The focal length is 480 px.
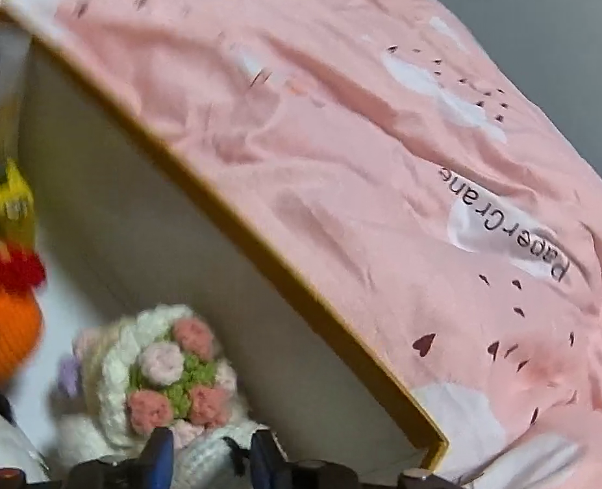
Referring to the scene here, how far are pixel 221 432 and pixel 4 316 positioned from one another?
3.71 inches

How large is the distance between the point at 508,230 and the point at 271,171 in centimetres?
27.8

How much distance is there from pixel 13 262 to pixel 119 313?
95mm

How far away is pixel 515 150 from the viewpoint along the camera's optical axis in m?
0.56

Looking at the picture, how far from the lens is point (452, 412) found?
0.26 m

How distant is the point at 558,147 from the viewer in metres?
0.61

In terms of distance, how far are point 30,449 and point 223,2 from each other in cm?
48.9

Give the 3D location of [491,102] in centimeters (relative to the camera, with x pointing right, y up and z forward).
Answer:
(28.8, 21.7, 66.6)

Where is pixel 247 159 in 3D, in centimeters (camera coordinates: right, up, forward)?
(-3.4, 5.7, 32.0)

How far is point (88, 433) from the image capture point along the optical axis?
0.17 metres

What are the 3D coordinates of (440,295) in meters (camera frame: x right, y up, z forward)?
(0.086, -0.029, 0.290)

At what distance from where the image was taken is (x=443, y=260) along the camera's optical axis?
12.54 inches

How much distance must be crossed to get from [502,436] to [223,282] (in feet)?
0.68

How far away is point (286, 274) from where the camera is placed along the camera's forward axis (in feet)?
0.55

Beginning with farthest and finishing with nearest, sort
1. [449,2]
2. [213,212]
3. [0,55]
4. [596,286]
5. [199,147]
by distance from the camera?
[449,2], [596,286], [199,147], [0,55], [213,212]

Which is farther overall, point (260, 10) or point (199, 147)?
point (260, 10)

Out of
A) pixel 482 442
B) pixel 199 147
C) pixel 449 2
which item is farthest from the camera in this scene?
pixel 449 2

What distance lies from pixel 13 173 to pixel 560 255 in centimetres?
49.0

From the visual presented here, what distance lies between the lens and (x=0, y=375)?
158mm

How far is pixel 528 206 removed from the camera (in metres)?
0.49

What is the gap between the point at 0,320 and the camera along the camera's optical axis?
5.99 inches

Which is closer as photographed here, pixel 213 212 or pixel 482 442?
pixel 213 212

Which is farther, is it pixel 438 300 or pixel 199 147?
pixel 199 147
